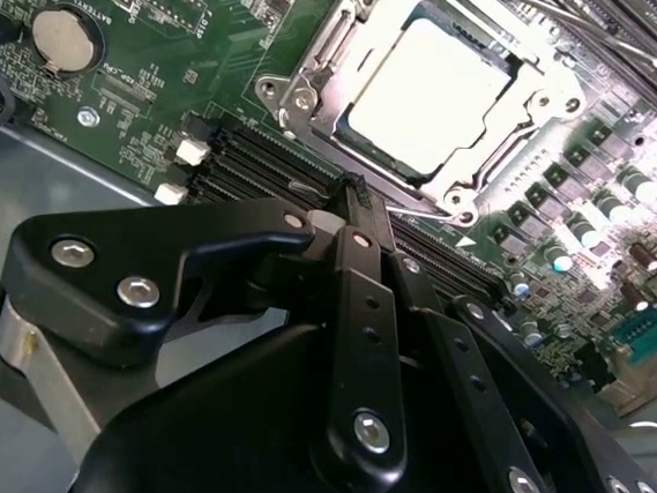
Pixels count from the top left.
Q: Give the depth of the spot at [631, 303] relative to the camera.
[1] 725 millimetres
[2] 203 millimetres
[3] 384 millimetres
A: 2
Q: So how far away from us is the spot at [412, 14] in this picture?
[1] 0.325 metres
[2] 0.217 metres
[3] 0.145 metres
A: 3
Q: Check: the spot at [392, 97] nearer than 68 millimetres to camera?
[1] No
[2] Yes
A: 1
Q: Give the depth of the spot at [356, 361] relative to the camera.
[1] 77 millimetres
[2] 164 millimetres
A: 1
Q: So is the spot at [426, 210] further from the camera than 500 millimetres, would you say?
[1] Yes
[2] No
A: 2
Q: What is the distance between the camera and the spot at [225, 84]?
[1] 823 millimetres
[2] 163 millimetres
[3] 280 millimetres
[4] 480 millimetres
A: 2
